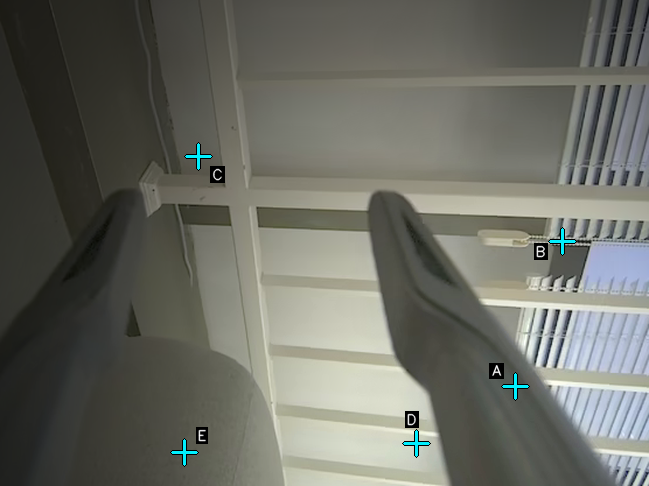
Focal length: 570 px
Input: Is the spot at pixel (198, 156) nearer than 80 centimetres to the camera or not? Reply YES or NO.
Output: NO.
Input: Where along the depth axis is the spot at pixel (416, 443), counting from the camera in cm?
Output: 139.5 centimetres.
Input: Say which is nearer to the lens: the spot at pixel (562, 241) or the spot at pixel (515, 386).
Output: The spot at pixel (515, 386).
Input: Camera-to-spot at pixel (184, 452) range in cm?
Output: 65.1 centimetres.
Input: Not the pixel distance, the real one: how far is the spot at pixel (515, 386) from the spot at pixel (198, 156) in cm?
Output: 113.5 centimetres.
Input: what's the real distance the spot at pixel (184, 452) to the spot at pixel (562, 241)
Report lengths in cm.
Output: 75.1 centimetres.
